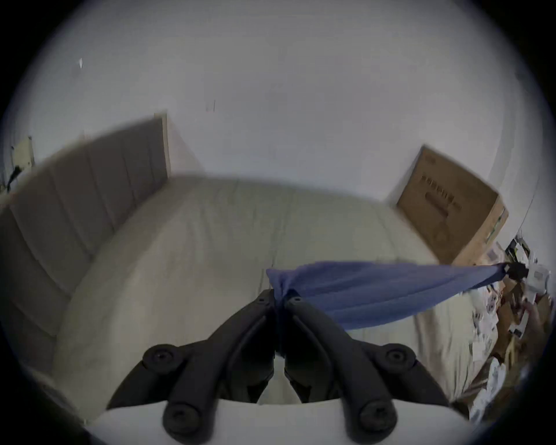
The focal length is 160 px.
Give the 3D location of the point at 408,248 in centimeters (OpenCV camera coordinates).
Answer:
(60.2, 11.7, 60.2)

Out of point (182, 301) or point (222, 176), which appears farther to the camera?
point (222, 176)

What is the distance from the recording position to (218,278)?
379 mm

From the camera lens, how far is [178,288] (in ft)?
1.09

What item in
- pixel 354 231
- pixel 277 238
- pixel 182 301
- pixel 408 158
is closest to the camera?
pixel 182 301

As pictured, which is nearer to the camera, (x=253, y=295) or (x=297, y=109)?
(x=253, y=295)

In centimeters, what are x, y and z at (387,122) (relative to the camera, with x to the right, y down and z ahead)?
(59.4, -54.4, 65.4)

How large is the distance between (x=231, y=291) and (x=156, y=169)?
72.3cm

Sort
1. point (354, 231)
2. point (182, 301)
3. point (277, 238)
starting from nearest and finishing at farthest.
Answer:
point (182, 301) → point (277, 238) → point (354, 231)

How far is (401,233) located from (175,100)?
134.1 centimetres

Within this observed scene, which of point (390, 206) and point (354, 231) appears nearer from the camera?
point (354, 231)

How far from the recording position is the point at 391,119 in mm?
639

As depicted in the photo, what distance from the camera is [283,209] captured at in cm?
67.0

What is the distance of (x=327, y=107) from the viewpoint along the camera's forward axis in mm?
639

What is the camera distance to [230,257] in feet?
1.44

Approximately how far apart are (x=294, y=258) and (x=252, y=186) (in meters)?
0.46

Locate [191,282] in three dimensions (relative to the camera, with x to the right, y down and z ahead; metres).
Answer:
(-0.213, 0.145, 0.354)

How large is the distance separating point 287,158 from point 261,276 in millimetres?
626

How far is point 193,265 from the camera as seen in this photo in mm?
393

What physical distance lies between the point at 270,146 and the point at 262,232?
476 mm

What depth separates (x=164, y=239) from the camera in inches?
17.26

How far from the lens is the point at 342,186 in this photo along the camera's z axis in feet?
2.99

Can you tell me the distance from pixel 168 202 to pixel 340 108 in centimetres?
90.0
